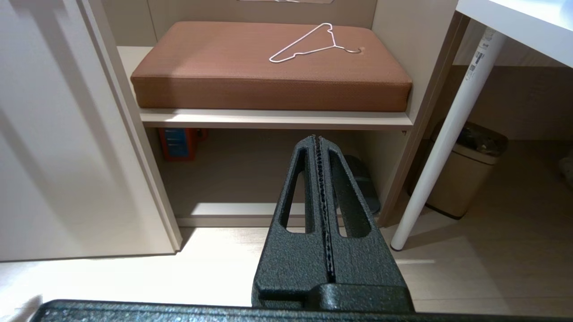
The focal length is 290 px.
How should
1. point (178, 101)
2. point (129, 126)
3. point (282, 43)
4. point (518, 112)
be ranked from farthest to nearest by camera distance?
point (518, 112) → point (282, 43) → point (178, 101) → point (129, 126)

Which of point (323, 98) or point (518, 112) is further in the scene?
point (518, 112)

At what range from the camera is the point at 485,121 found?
131.0cm

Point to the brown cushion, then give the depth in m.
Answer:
(268,72), 0.697 m

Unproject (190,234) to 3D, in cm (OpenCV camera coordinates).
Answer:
(-31.6, 23.0, 93.2)

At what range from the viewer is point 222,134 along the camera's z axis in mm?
1237

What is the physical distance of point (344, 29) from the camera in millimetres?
964

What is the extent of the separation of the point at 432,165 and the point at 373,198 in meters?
0.289

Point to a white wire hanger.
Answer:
(313, 42)

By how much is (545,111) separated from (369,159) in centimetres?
93.6

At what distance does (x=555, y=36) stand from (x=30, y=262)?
126.7cm

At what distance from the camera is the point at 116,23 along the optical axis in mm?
1011

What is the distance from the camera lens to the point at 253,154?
114.6cm

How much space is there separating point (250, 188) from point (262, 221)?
0.133m

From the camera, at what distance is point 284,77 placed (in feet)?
2.259

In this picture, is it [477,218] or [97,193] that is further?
[477,218]

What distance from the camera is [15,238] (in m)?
0.778

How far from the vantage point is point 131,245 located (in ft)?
2.741

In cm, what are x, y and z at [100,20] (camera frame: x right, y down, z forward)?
(-31.7, -24.3, 48.2)
